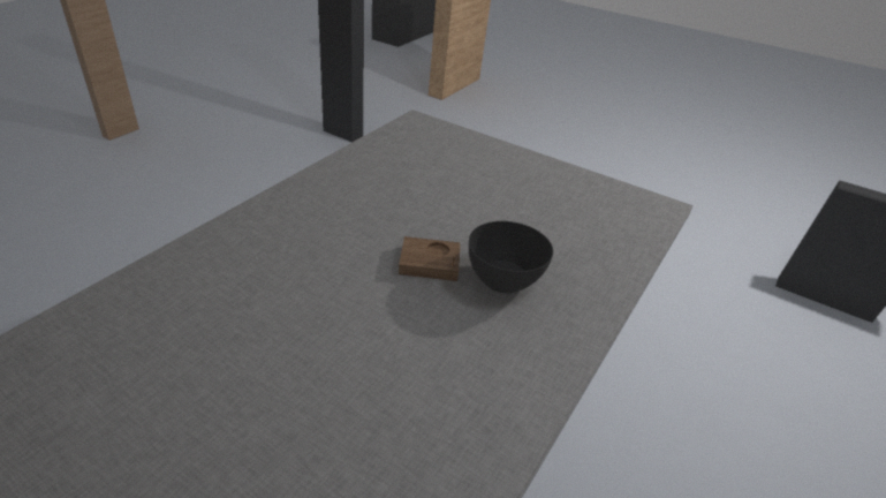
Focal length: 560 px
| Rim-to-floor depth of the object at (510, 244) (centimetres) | 6.3 |
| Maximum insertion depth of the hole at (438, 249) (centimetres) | 0.6 |
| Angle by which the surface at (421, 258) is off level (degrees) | 1 |
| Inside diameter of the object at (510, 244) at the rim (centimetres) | 12.8 |
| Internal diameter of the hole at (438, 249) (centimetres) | 3.8 |
